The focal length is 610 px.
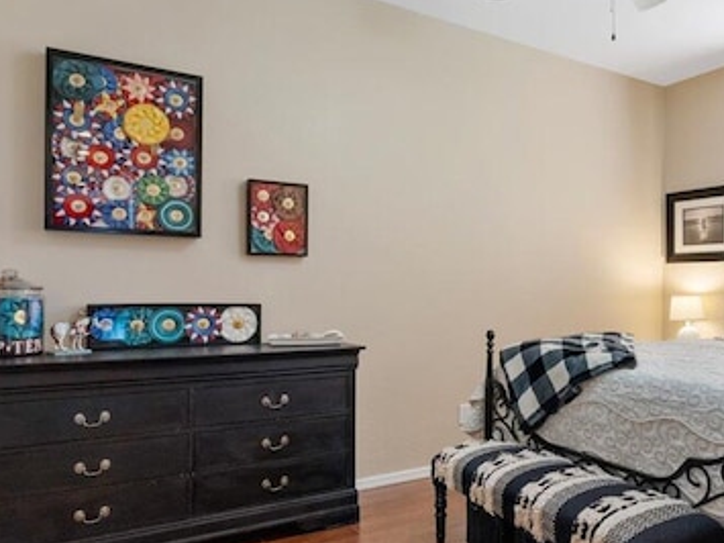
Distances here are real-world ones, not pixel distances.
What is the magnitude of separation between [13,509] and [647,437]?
2.48m

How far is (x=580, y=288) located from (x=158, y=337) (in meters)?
3.01

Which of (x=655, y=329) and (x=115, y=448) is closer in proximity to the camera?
(x=115, y=448)

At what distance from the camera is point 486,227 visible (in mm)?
4230

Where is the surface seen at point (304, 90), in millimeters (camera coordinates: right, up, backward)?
(-297, 1031, -3697)

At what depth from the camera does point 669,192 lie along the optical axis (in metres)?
4.96

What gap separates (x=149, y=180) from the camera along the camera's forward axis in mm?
3290

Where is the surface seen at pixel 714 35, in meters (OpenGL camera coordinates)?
(2.45, 1.64, -3.97)

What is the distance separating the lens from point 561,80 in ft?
14.9

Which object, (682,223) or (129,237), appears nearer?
(129,237)

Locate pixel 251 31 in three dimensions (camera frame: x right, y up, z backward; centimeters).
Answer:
(-56, 130, -357)

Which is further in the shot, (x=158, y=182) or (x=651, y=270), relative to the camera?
(x=651, y=270)

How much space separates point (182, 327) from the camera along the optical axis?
3340 mm

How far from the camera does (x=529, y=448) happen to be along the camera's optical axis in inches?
109

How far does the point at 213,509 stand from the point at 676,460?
2.03 metres

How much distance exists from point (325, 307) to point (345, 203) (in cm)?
64

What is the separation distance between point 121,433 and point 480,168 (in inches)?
107

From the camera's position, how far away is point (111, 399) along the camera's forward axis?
2755 millimetres

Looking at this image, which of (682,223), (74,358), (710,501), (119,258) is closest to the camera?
(710,501)

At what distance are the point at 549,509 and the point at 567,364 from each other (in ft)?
2.52

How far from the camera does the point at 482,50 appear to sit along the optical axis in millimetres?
4222

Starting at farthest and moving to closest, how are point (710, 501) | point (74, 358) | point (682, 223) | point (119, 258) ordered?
point (682, 223) > point (119, 258) > point (74, 358) > point (710, 501)

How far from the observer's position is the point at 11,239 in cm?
309
